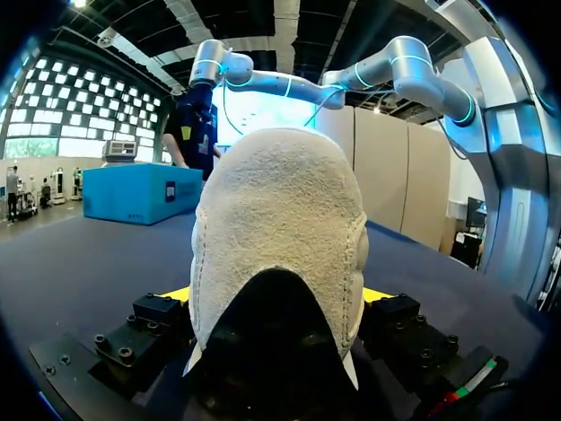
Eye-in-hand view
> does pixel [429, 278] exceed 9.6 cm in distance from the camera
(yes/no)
Yes
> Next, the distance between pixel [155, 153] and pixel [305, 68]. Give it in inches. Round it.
It comes to 223 in.
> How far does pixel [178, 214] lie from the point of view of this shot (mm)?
It's about 503 mm away.
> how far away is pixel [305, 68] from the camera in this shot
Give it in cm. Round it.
The camera is 436 cm from pixel [305, 68].
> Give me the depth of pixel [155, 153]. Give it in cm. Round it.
548 cm or so.
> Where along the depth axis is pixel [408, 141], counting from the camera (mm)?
1970 mm from the camera.
